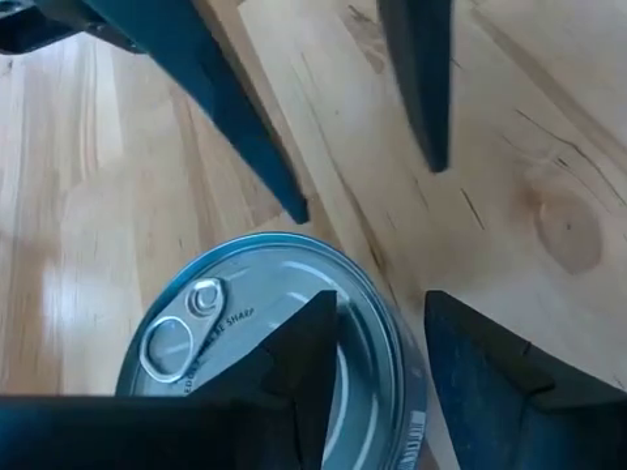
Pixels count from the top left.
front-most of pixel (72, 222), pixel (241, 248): pixel (241, 248)
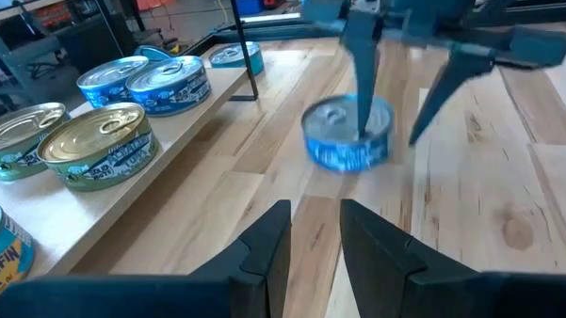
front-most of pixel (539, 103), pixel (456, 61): pixel (456, 61)
